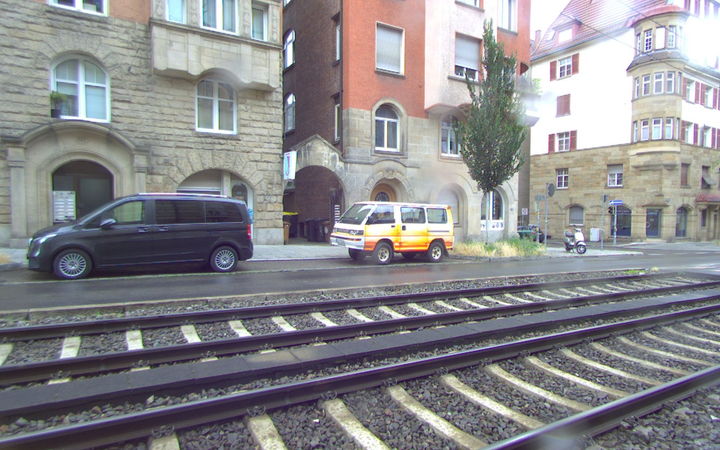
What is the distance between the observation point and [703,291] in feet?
29.9

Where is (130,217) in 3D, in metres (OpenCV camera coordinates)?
(-5.28, -0.18, 9.62)

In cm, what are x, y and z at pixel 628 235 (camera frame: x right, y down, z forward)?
(2146, 79, 3358)

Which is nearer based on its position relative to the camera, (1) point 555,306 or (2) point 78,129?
(1) point 555,306

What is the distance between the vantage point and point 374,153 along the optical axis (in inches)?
727

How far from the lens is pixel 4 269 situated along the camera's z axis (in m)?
9.49

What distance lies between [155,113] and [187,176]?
2.24 meters

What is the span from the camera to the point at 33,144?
12.3 meters

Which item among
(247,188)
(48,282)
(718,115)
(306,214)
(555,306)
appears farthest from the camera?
(718,115)

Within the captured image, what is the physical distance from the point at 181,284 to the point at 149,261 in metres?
2.14

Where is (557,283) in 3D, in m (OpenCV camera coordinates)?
(4.81, 1.38, 10.23)

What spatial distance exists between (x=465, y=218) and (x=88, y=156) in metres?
16.4

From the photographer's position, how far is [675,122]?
31859 mm

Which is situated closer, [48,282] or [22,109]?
[48,282]

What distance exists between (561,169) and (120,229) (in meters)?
38.4

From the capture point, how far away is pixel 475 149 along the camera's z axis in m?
16.6

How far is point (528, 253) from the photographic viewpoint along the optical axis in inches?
662

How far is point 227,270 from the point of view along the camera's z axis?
10570 mm

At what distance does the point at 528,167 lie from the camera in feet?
136

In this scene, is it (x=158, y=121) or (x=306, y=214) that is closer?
(x=158, y=121)

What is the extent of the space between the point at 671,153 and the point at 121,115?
36323mm

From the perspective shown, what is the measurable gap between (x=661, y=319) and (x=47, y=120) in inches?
617

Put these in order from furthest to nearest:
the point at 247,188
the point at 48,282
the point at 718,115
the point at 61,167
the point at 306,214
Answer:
the point at 718,115, the point at 306,214, the point at 247,188, the point at 61,167, the point at 48,282
